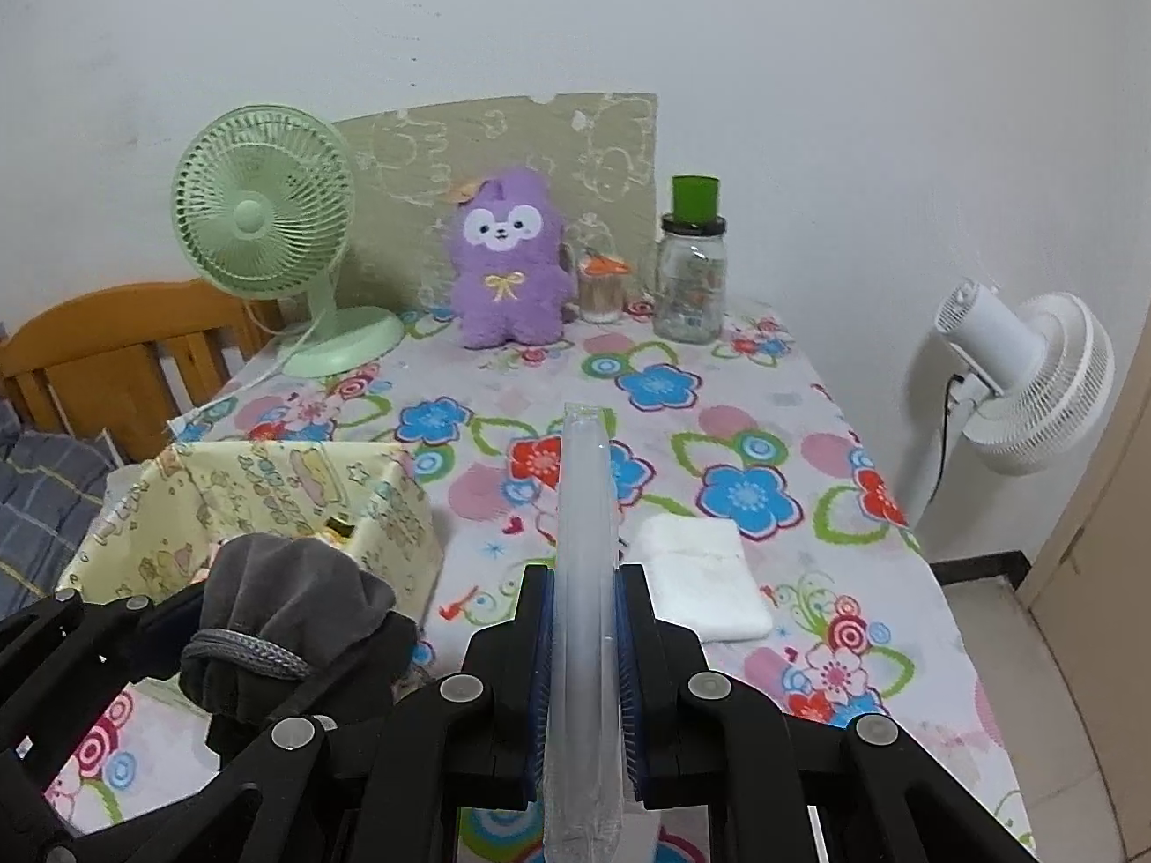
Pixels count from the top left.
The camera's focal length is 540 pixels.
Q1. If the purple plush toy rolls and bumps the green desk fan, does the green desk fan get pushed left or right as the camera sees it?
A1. left

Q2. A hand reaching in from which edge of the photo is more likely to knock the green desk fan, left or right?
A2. left

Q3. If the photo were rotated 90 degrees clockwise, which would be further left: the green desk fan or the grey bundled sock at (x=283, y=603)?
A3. the grey bundled sock

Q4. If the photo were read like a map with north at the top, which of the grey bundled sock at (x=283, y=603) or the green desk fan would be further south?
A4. the grey bundled sock

